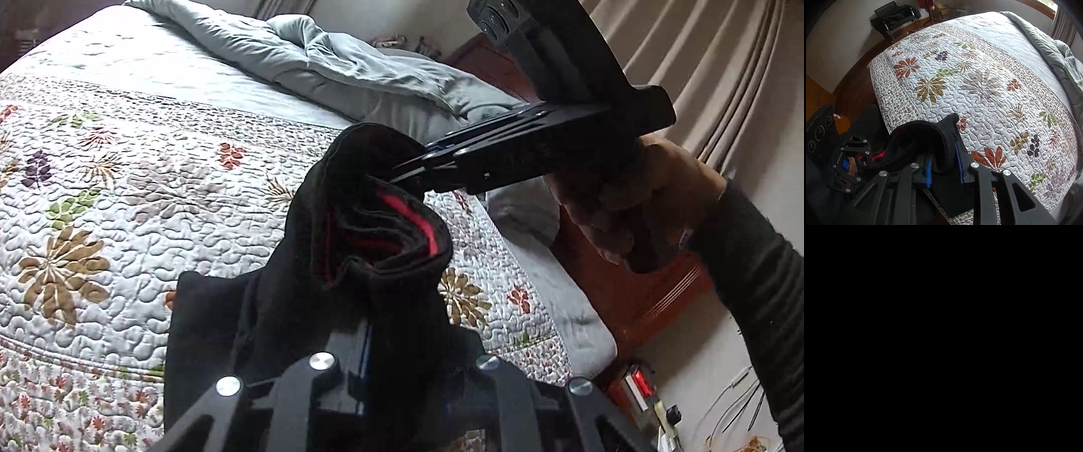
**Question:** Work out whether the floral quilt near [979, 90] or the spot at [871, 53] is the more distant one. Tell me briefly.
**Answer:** It would be the spot at [871, 53].

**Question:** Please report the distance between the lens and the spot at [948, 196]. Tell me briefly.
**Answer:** Around 287 mm.

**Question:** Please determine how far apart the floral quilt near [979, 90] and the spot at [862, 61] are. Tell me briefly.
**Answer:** ~2593 mm

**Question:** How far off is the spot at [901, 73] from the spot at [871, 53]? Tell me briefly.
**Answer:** My estimate is 2145 mm.

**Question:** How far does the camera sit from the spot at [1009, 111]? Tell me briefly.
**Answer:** About 357 mm from the camera.

